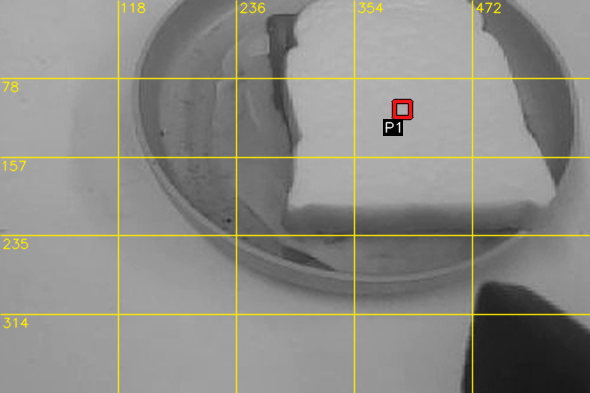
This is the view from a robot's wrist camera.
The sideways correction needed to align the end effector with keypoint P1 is 0.091 m right.
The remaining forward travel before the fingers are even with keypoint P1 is 0.260 m.
